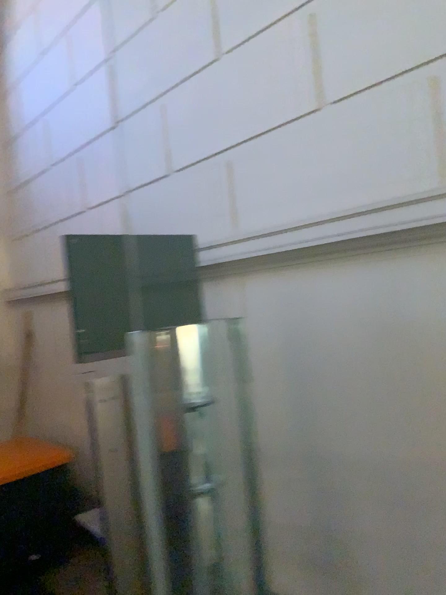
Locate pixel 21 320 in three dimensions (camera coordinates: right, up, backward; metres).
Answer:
(-1.53, -0.23, -3.77)

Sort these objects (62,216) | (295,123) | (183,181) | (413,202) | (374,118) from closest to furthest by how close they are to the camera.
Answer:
(413,202) < (374,118) < (295,123) < (183,181) < (62,216)

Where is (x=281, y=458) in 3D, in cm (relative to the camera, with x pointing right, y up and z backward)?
(23, -66, -196)

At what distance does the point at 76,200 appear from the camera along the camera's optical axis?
3.12 metres

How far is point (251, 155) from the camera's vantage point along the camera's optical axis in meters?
2.12

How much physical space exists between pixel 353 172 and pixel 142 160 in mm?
1280

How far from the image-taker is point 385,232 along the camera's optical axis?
1.60m

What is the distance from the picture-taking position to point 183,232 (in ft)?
7.54

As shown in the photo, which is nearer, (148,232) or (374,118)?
(374,118)

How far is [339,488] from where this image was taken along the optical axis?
184 cm

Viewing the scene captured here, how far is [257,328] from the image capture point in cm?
205

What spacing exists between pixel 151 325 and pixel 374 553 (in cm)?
117

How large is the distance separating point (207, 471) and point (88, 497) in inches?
54.7

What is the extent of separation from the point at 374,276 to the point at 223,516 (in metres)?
1.27

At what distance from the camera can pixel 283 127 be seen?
1933mm

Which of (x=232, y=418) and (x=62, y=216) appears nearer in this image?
(x=232, y=418)

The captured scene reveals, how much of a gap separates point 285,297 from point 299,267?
0.13 meters

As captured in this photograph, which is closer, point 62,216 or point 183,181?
point 183,181

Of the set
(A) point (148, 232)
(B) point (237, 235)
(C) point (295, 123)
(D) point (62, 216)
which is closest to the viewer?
(C) point (295, 123)

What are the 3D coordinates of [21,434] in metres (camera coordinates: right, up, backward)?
(-1.52, -1.08, -3.73)

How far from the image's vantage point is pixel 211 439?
218 centimetres

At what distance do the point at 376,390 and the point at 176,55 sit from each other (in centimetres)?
181

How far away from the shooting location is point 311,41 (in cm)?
183
